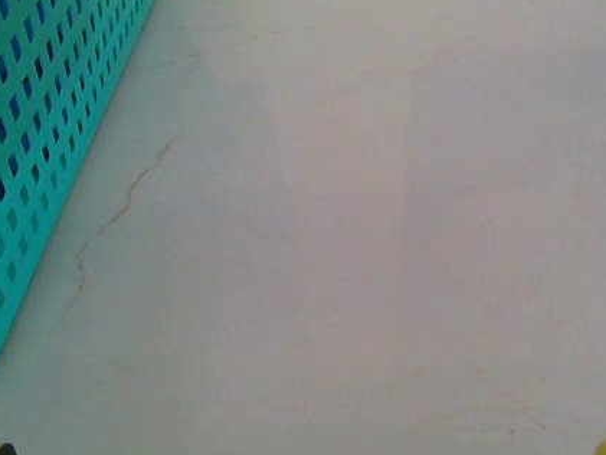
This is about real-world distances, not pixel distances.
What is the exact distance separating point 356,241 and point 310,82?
9.8 cm

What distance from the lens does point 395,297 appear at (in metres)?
0.18

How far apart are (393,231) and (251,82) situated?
0.11 m

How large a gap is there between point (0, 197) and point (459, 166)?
16.1 centimetres

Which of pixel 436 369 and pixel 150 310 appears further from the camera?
pixel 150 310

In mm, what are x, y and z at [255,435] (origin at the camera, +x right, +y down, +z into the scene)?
(-14, 59, 158)

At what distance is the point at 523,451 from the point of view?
148mm

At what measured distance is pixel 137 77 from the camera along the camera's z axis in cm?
28.4

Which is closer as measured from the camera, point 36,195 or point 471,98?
point 36,195

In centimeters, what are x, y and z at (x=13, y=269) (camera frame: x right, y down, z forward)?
(-9.3, 1.4, 18.0)

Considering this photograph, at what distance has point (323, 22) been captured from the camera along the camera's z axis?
0.30 m

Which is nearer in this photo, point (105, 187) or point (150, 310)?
point (150, 310)

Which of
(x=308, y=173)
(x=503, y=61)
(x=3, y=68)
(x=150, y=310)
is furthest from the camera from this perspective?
(x=503, y=61)

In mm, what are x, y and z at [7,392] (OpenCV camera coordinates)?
(-94, 52, 174)

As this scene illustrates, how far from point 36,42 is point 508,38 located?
0.681ft

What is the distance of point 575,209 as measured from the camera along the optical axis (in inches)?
7.94

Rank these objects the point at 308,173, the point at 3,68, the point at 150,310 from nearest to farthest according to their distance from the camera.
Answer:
the point at 3,68 < the point at 150,310 < the point at 308,173

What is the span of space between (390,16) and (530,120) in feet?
0.33

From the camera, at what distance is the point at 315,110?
9.95 inches

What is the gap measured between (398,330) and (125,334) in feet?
0.29

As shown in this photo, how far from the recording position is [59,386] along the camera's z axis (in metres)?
0.17

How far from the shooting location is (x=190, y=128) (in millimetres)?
253

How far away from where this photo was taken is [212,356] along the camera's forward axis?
176mm
